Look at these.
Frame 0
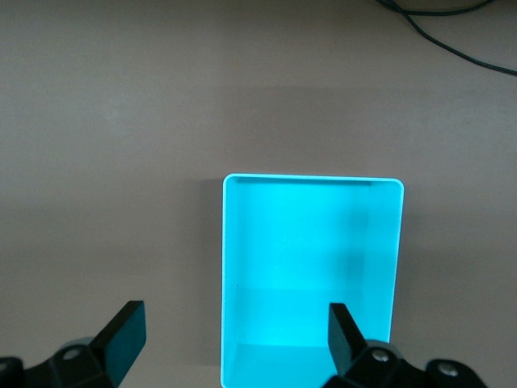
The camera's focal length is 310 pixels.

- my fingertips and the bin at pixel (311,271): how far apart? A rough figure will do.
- approximately 0.39 metres
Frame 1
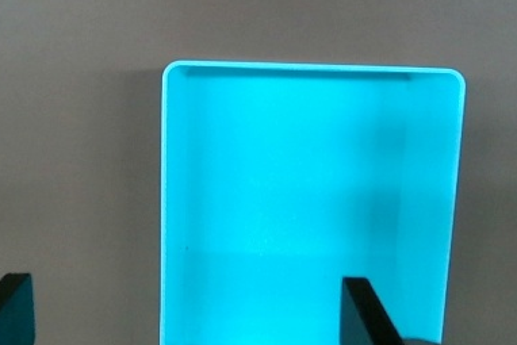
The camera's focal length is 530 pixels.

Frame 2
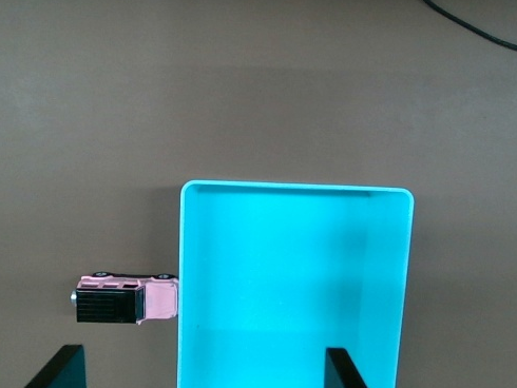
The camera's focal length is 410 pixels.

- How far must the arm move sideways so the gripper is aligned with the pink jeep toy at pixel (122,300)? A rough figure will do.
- 0.12 metres left
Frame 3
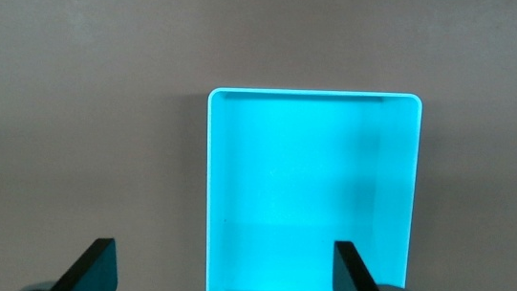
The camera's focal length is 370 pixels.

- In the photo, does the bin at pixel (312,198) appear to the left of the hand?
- no
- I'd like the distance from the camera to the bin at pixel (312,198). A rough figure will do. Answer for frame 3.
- approximately 0.53 metres
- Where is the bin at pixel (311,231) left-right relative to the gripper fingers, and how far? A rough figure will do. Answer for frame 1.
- 0.10 metres right
